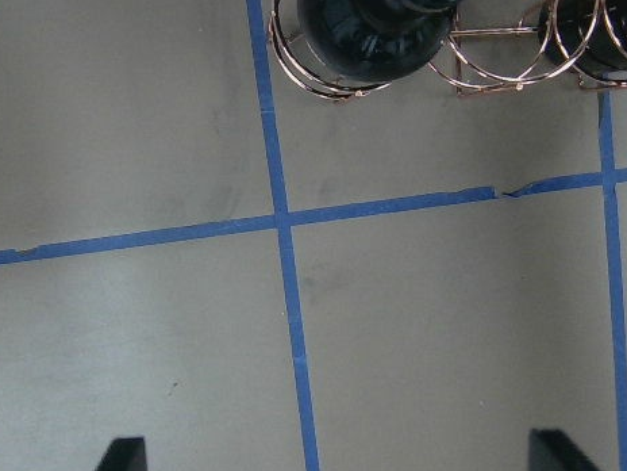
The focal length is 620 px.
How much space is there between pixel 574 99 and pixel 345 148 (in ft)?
0.549

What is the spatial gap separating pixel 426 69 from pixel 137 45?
201 mm

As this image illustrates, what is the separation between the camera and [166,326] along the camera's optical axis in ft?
1.480

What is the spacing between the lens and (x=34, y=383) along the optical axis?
451 mm

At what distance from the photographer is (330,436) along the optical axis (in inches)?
18.59

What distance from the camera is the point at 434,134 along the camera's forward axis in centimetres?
44.4

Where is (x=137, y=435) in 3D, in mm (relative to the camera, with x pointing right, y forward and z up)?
(-130, 462, -147)

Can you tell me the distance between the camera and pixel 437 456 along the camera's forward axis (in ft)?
1.576

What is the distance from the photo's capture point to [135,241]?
44.0 centimetres

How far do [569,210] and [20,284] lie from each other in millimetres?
398

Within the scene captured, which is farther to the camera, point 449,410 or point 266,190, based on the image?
point 449,410

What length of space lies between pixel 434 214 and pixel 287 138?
119mm

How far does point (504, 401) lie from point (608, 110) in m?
0.225

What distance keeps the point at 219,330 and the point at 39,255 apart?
13.8cm

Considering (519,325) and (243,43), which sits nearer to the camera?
(243,43)

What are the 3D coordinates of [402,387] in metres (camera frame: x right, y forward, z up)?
(0.065, 0.470, -0.113)

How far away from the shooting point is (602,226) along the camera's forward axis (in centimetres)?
46.2

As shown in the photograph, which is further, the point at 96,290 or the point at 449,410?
the point at 449,410

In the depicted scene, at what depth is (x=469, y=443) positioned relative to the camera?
0.481 m

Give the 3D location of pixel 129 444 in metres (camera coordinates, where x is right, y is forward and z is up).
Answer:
(-0.041, 0.138, -0.046)

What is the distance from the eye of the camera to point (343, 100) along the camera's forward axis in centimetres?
43.5
